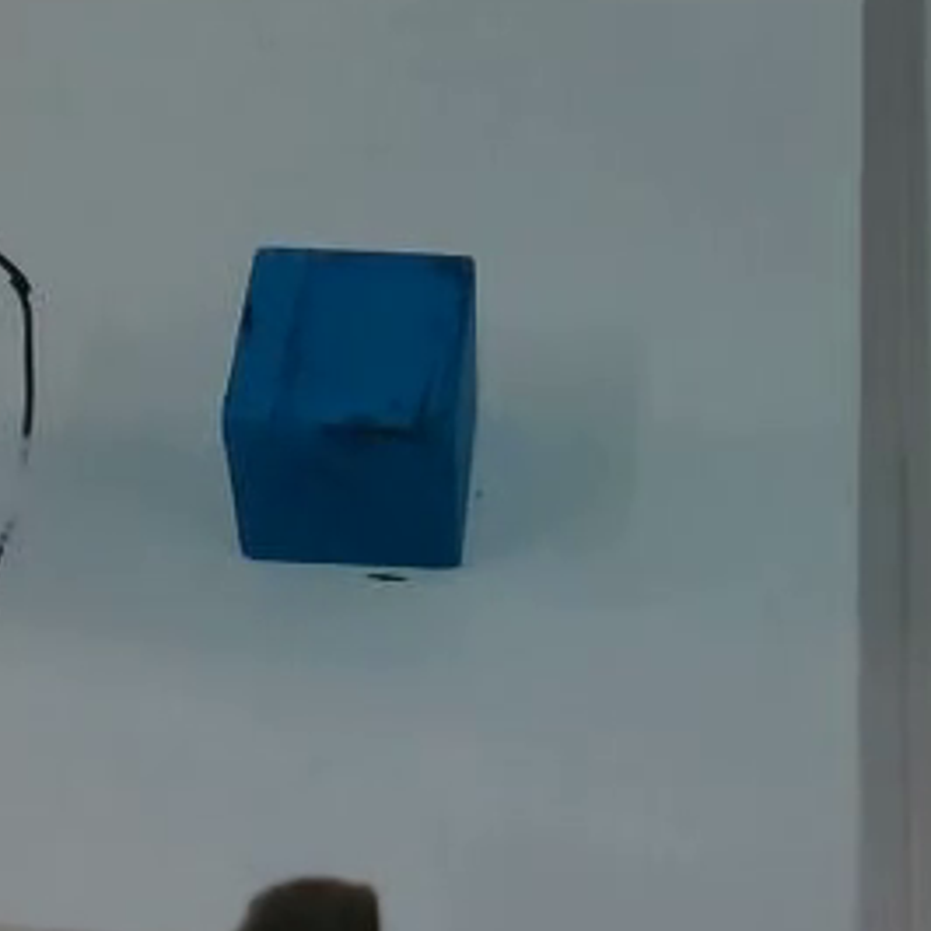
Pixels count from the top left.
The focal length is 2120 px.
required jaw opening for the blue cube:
2.1 inches.
